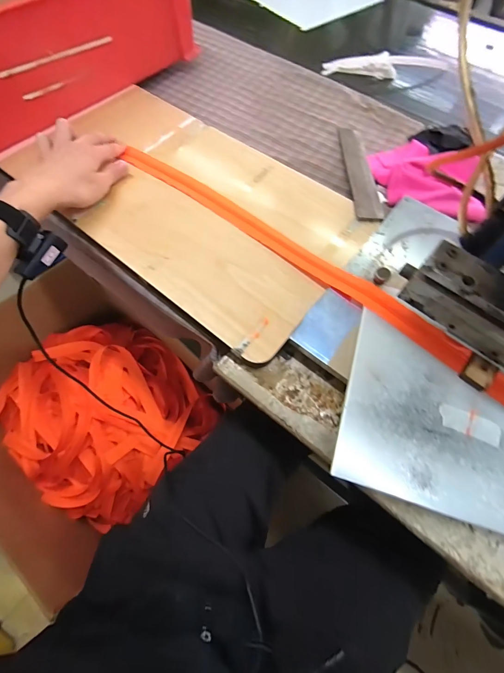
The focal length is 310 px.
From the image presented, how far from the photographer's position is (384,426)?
322 millimetres

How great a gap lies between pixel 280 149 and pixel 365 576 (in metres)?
0.701

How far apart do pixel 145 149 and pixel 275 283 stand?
329 millimetres

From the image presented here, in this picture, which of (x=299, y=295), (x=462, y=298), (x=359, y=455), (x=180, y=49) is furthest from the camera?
(x=180, y=49)

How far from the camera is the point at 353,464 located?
0.307m

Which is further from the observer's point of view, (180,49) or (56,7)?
(180,49)

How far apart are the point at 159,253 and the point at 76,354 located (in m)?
0.637

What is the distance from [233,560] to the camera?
426 millimetres

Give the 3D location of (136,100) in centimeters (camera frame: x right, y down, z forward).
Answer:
(-20.9, -42.6, 56.7)

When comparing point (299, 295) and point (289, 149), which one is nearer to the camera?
point (299, 295)

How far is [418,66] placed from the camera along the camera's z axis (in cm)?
71.2

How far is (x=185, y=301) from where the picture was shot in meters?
0.398

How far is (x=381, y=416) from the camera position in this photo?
1.066ft

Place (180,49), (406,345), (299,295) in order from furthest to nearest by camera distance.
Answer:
1. (180,49)
2. (299,295)
3. (406,345)

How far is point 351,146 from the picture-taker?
1.818 ft

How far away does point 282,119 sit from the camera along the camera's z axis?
0.598 metres

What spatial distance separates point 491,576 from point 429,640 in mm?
899

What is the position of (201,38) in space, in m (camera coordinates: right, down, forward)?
(-0.115, -0.674, 0.710)

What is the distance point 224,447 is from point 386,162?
0.540 meters

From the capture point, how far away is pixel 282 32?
1.218 metres

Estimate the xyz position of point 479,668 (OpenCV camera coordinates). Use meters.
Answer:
(0.659, 0.960, 0.908)

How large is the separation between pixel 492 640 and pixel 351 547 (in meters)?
0.872
